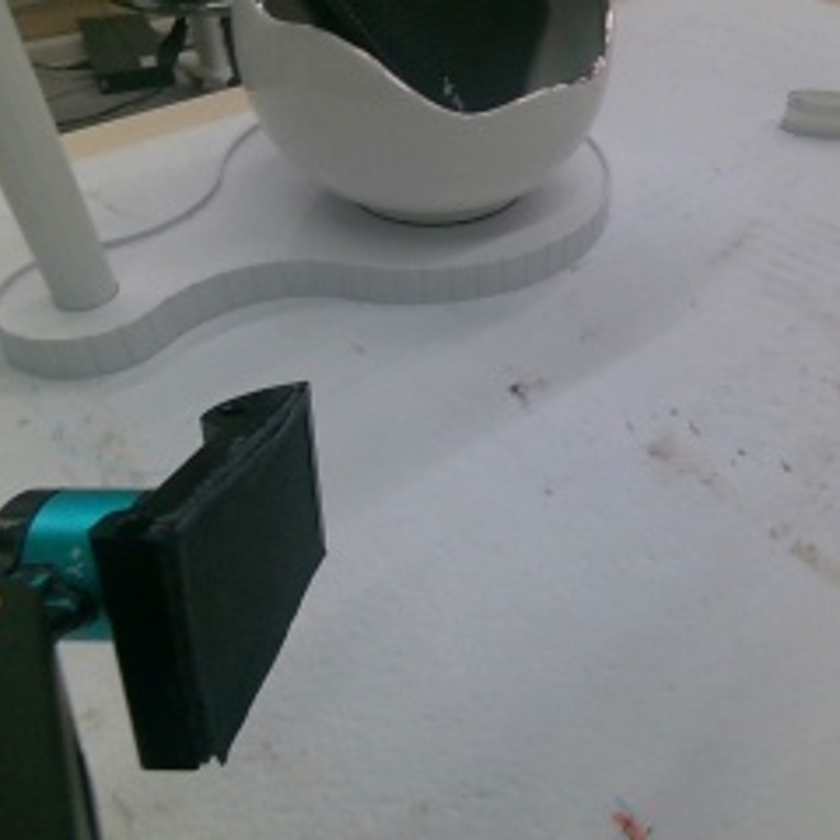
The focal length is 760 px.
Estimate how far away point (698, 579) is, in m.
0.201
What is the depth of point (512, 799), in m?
0.159
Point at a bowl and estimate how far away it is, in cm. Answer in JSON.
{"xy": [421, 124], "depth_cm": 23.7}
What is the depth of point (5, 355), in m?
0.248
